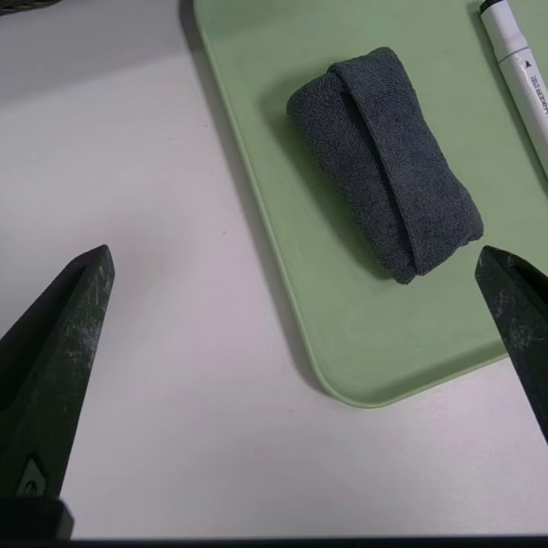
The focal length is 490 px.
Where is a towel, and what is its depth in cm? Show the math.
Position in the image: (386, 160)
Opposite edges: (330, 66), (449, 257)
Apparent span = √((449 - 330)² + (257 - 66)²) = 225 px
Physical span ≈ 11.5 cm
Distance = focal length · physical span / apparent span = 490 · 11.5 / 225 = 25.0 cm
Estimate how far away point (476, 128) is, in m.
0.300
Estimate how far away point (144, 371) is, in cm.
26.6
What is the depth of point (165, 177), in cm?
27.5
